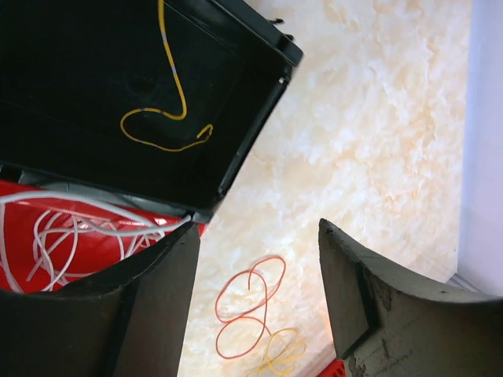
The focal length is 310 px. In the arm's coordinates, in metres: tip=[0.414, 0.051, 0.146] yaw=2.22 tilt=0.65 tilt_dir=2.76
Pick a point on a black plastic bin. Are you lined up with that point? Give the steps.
Black plastic bin: pixel (82, 63)
Going straight down, the gripper lands at: (170, 143)
Offset right in the picture ~ -0.046 m
Offset up in the picture ~ 0.064 m
Picture right, in the arm's axes = (cos(yaw), sin(yaw)) = (cos(2.22), sin(2.22)) = (-0.605, 0.797)
Picture up, in the arm's axes = (-sin(yaw), cos(yaw)) = (-0.797, -0.605)
Move = offset right * picture right + offset up * picture up = -0.046 * (-0.605, 0.797) + 0.064 * (-0.797, -0.605) = (-0.023, -0.075) m
New position = tip + move = (0.414, 0.051) + (-0.023, -0.075) = (0.391, -0.024) m
Distance to move = sqrt((-0.023)**2 + (-0.075)**2) = 0.078 m
Lined up (within 0.02 m)? 0.078 >= 0.02, so no
